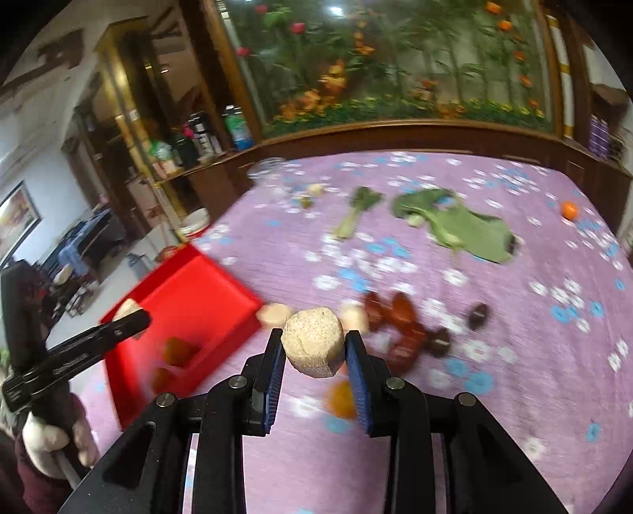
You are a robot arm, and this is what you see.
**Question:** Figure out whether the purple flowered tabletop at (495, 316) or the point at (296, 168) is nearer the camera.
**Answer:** The purple flowered tabletop at (495, 316)

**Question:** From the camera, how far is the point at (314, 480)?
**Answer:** Roughly 0.138 m

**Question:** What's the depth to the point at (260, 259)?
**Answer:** Roughly 0.367 m

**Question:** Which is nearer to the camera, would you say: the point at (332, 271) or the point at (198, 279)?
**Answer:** The point at (332, 271)

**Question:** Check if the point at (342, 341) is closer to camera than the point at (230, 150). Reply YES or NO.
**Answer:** YES

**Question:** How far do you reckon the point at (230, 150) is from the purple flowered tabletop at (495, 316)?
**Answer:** Roughly 1.683 m

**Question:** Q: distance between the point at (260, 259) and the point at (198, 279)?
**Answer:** Roughly 0.108 m

